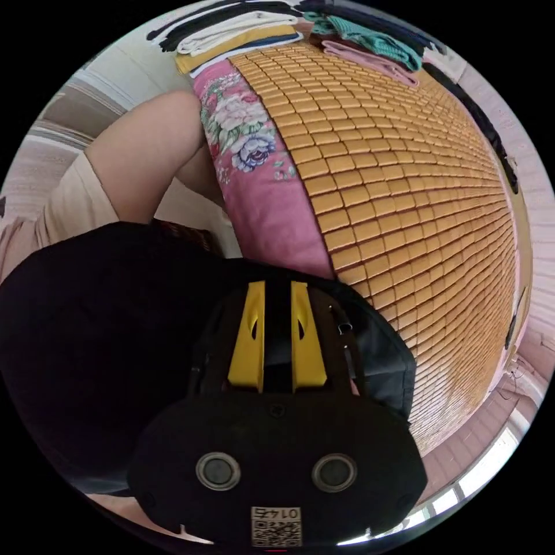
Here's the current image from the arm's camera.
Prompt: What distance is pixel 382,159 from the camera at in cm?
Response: 10.8

